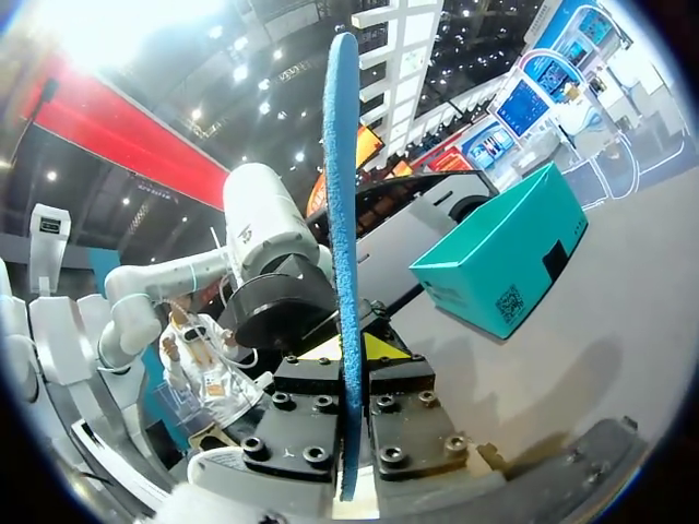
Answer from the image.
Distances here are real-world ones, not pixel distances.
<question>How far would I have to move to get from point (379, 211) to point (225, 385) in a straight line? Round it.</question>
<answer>It comes to 234 centimetres.</answer>
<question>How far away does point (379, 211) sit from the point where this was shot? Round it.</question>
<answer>The depth is 270 centimetres.</answer>
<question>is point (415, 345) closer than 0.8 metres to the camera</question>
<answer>Yes</answer>
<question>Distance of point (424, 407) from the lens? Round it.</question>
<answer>6 centimetres from the camera.</answer>
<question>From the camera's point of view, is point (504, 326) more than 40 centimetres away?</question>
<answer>No</answer>
